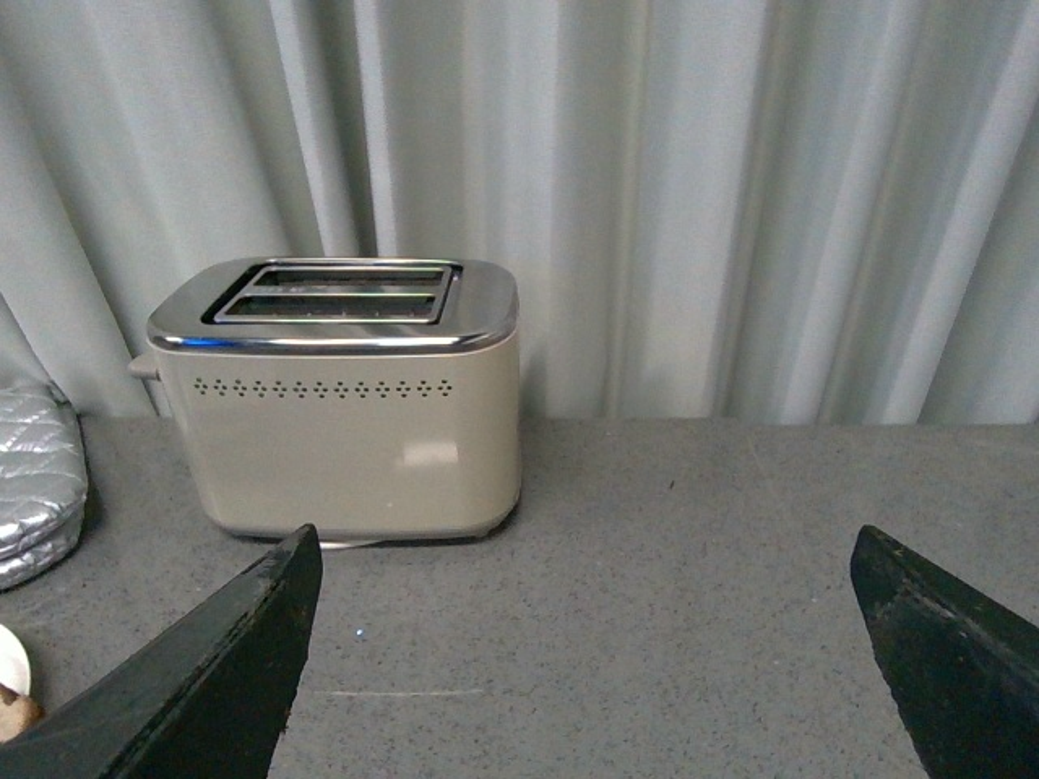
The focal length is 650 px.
Prompt: How much is the width of the toaster?
Response: approximately 9.2 in

